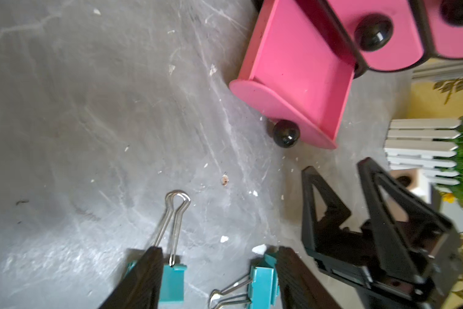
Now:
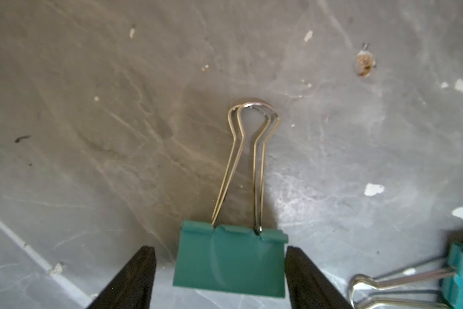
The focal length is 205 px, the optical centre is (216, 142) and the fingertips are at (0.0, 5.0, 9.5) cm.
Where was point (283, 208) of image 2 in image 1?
[184, 250]
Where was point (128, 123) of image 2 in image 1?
[108, 197]
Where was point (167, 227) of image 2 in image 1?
[113, 268]
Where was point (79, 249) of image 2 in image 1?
[33, 294]
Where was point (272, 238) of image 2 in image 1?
[179, 268]
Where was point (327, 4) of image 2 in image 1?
[214, 154]
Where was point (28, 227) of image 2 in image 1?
out of view
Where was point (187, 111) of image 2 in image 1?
[145, 193]
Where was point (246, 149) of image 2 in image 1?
[172, 216]
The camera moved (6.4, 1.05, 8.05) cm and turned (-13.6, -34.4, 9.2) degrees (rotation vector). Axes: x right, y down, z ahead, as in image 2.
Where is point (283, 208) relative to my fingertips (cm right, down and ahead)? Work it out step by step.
Match in image 1: (184, 250)
Lens distortion: small
Without the rotation = (184, 250) rotated by (13.6, 34.4, -9.2) degrees = (326, 195)
Shift in x = 326 - 283 = 43 px
Pixels from centre = 326 - 216 = 110 px
Depth = (focal length × move right - pixels from centre × move ahead) / shift = (205 × 6.4 - 110 × 8.05) / 43 = (1312 - 885.5) / 43 = 426.5 / 43 = 9.9 cm
Right of the camera ≈ 3.2 cm
Down from the camera ≈ 3.0 cm
From the fingertips = (right, down, depth) - fingertips = (3.2, 3.0, 9.9) - (0.0, 5.0, 9.5) = (3.2, -2.0, 0.4) cm
Between the fingers? maybe
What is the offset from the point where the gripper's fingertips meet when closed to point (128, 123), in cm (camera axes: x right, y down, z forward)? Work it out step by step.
Match in image 1: (108, 197)
Lens distortion: small
Without the rotation = (108, 197) rotated by (13.6, 34.4, -9.2) degrees = (246, 148)
Shift in x = 246 - 128 = 118 px
Pixels from centre = 246 - 216 = 30 px
Depth = (focal length × move right - pixels from centre × move ahead) / shift = (205 × 6.4 - 30 × 8.05) / 118 = (1312 - 241.5) / 118 = 1070.5 / 118 = 9.1 cm
Right of the camera = (x - centre x) × depth / focal length = (128 - 216) × 9.1 / 205 = -3.9 cm
Down from the camera = (y - centre y) × depth / focal length = (123 - 142) × 9.1 / 205 = -0.8 cm
From the fingertips = (right, down, depth) - fingertips = (-3.9, -0.8, 9.1) - (0.0, 5.0, 9.5) = (-3.9, -5.8, -0.4) cm
Between the fingers? no
